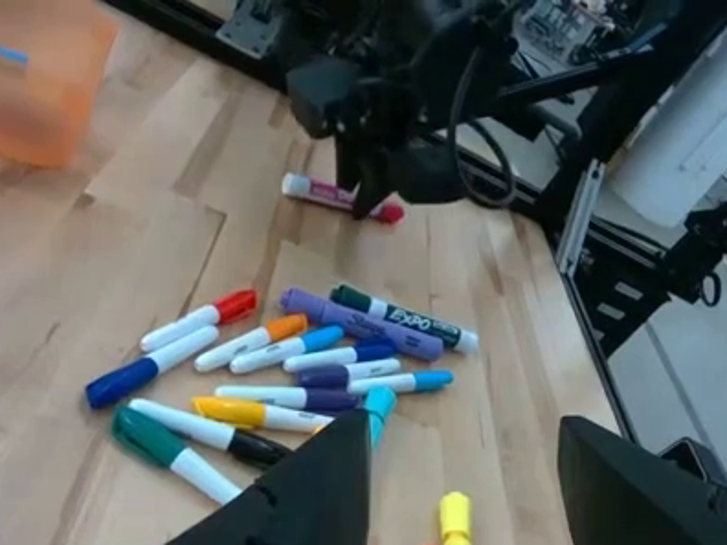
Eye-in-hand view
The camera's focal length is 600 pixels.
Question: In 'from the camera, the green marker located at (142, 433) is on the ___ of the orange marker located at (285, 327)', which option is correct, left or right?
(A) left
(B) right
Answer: (A)

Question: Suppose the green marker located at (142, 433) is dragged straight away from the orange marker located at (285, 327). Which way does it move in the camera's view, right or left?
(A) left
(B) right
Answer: (A)

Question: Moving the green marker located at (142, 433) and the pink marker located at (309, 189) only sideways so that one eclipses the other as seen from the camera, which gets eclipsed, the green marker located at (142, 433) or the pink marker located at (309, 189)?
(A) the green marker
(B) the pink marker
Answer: (B)

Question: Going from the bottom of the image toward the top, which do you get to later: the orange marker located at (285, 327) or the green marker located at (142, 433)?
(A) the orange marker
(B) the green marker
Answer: (A)

